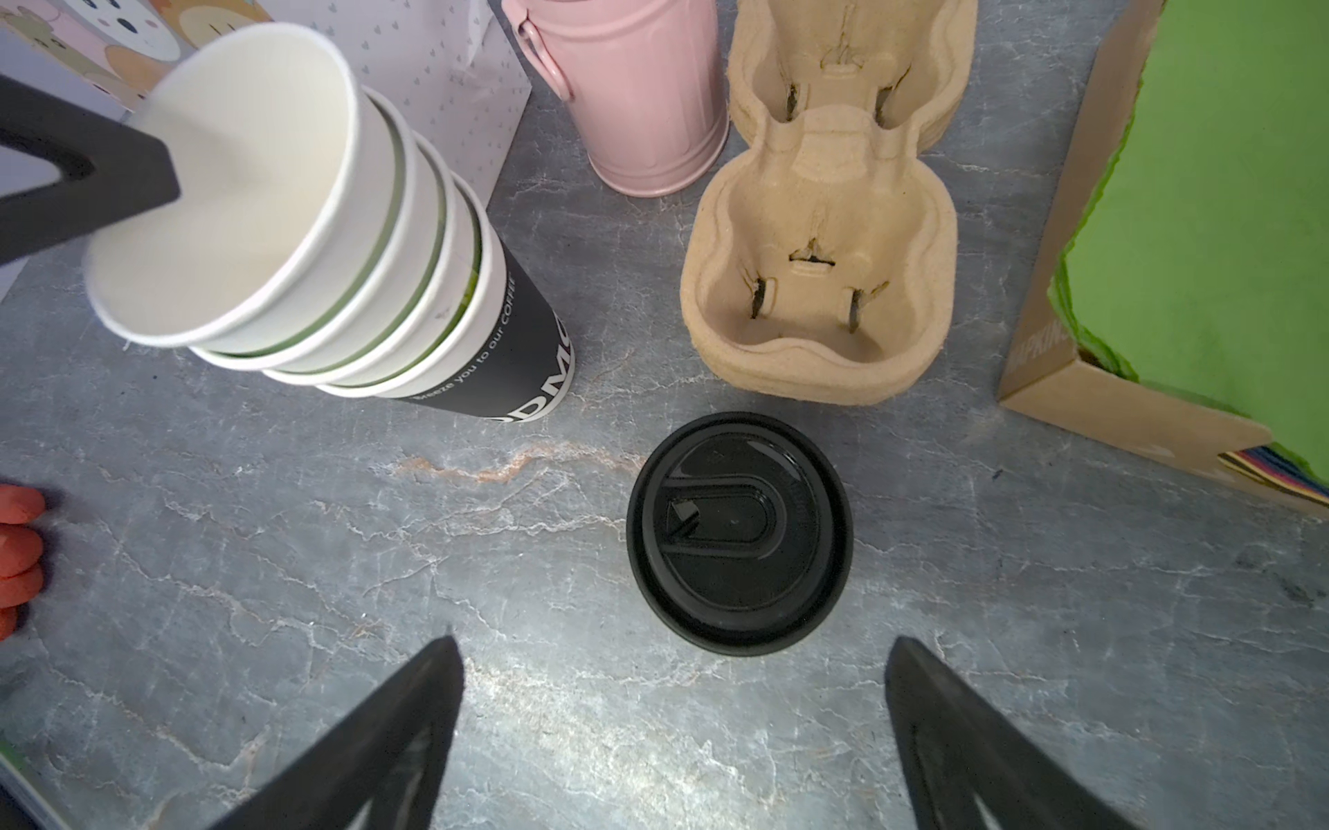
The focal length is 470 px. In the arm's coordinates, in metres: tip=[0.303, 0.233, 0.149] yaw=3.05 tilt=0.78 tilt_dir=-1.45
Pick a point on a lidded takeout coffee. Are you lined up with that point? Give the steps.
Lidded takeout coffee: at (739, 531)
Spot straight below the gripper: (712, 613)
Error right in the picture ≈ 0.011 m
Error up in the picture ≈ 0.026 m
Picture right, in the arm's axes = (cos(yaw), sin(yaw)) = (cos(3.05), sin(3.05)) = (-0.996, 0.091)
Picture up, in the arm's axes = (-sin(yaw), cos(yaw)) = (-0.091, -0.996)
Move = error right × picture right + error up × picture up = 0.011 × (-0.996, 0.091) + 0.026 × (-0.091, -0.996) = (-0.013, -0.025) m
Goal = tip + move = (0.303, 0.233) + (-0.013, -0.025) = (0.290, 0.208) m
Length of the move = √((-0.013)² + (-0.025)²) = 0.028 m
Lined up (within 0.02 m)? 0.028 ≥ 0.02, so no
